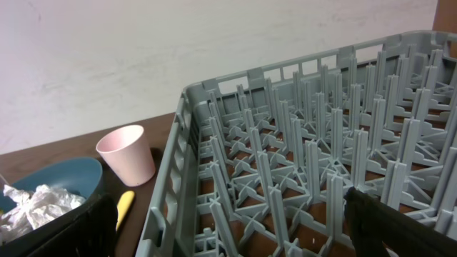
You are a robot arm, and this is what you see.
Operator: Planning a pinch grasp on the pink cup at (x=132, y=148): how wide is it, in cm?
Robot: 6.3 cm
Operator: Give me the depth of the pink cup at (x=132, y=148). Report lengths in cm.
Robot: 34.7 cm
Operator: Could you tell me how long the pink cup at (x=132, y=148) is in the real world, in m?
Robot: 0.102 m
